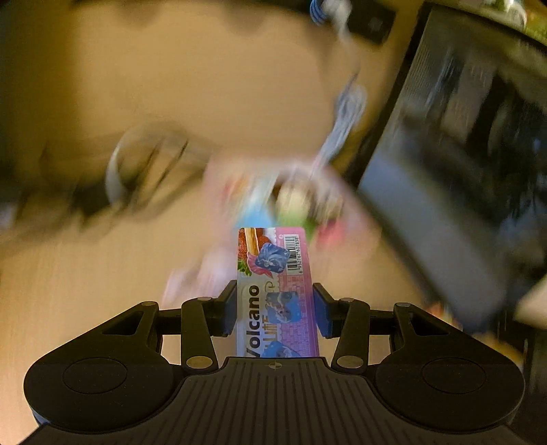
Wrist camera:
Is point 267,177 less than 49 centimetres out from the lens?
Yes
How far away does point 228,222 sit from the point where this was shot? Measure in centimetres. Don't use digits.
Thirty-one centimetres
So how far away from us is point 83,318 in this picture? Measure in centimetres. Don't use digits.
Twenty-one centimetres
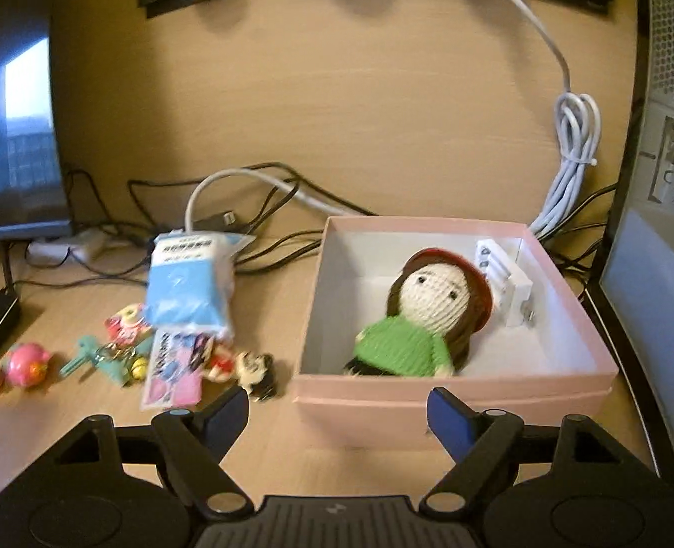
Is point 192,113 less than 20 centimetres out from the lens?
No
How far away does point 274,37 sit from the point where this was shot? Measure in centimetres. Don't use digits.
Thirty-two centimetres
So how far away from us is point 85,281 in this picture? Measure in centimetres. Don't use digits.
Forty centimetres
